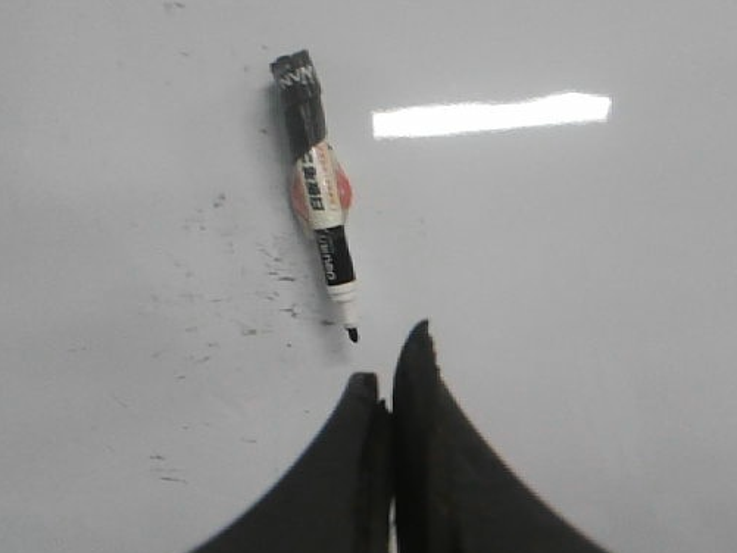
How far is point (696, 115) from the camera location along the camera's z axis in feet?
1.199

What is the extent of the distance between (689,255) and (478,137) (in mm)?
130

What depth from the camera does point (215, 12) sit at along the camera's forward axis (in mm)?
345

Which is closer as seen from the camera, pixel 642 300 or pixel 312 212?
pixel 312 212

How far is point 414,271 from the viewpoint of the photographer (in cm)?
37.2

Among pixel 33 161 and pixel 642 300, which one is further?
pixel 642 300

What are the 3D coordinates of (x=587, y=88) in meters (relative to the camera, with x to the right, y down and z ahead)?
(0.111, -0.095, 0.360)

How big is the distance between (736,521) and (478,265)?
0.208 metres

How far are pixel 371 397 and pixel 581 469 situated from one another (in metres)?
0.315

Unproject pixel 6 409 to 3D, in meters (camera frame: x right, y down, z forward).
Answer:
(-0.181, 0.066, 0.374)

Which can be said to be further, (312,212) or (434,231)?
(434,231)

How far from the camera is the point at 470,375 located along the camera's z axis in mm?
382

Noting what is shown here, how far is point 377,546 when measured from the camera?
0.246 ft

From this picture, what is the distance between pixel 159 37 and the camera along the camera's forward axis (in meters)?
0.345

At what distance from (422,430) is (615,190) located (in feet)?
0.988

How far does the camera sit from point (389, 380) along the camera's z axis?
380mm

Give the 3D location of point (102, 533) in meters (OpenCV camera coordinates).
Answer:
(-0.138, 0.133, 0.387)

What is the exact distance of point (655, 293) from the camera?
14.97 inches

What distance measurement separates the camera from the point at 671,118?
36.5cm

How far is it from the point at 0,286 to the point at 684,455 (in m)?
0.367

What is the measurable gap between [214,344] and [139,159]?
99mm
